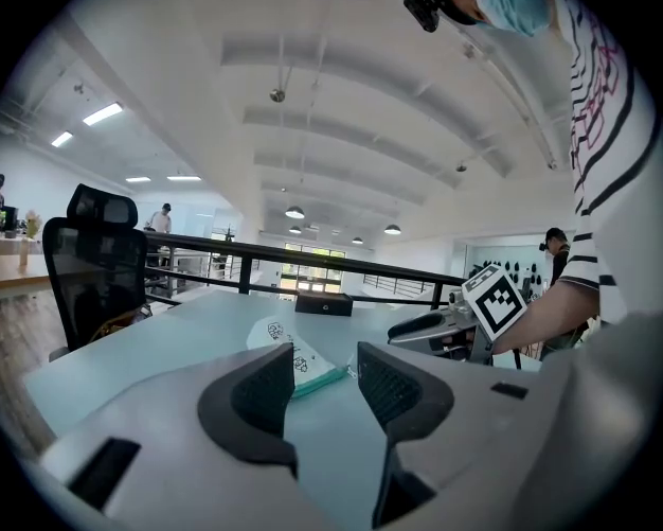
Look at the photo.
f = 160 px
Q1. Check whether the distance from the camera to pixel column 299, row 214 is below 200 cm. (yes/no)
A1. No.

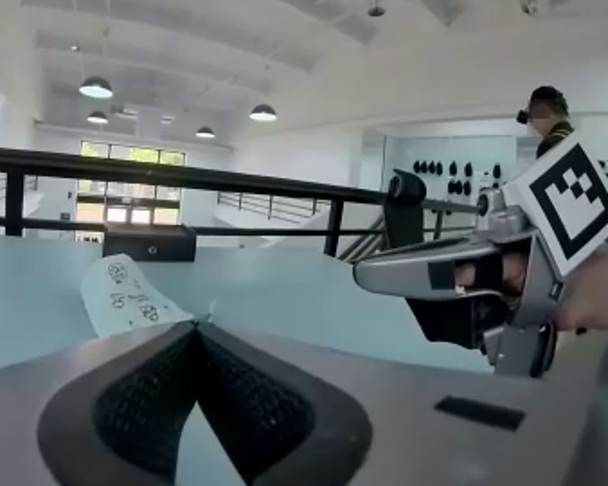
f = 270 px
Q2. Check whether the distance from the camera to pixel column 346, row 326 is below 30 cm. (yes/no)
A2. No.

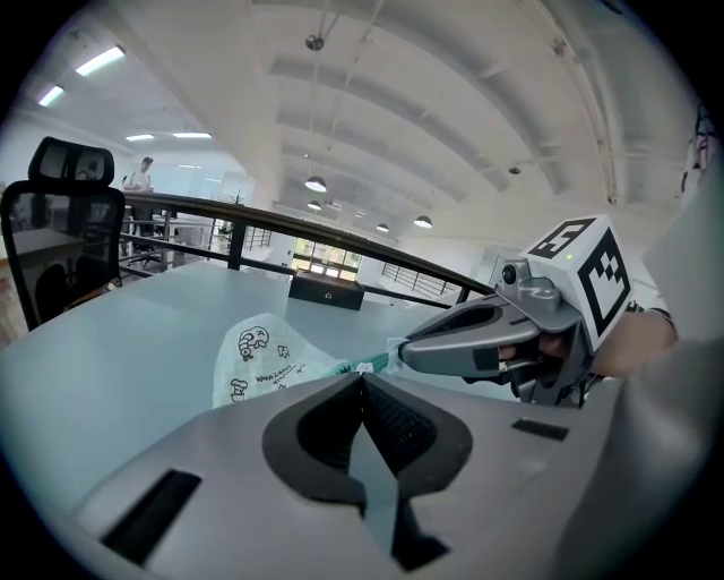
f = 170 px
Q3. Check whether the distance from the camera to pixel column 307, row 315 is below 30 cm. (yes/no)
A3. No.

